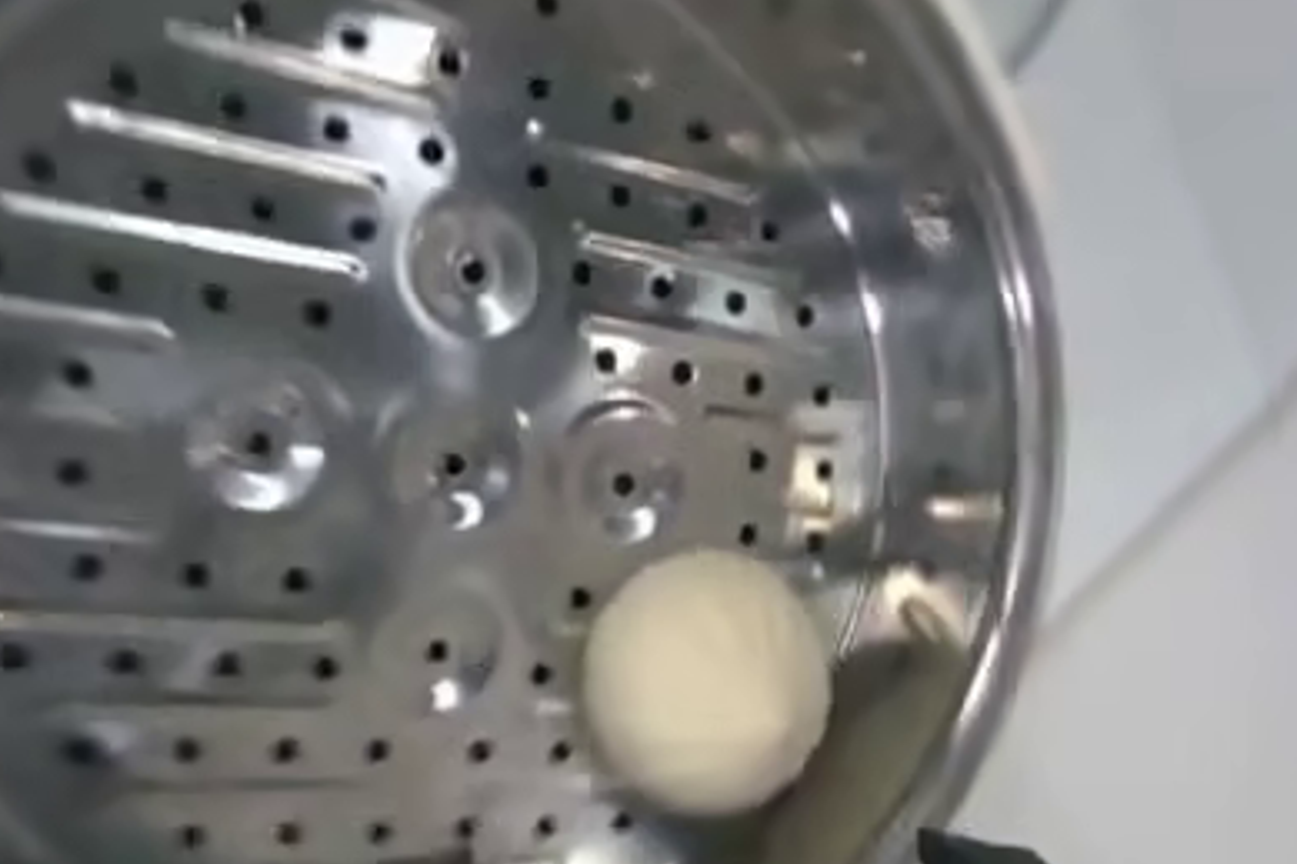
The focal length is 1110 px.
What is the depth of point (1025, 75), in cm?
52.9
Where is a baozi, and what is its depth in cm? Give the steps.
Location: (711, 682)
Endpoints: (706, 552), (706, 815)
Span in the image = 815 - 552 = 263 px
True span ~ 7.2 cm
Depth = focal length * true span / span in the image = 1110 * 7.2 / 263 = 30.4 cm
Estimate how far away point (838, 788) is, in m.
0.307
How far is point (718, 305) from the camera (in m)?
0.326
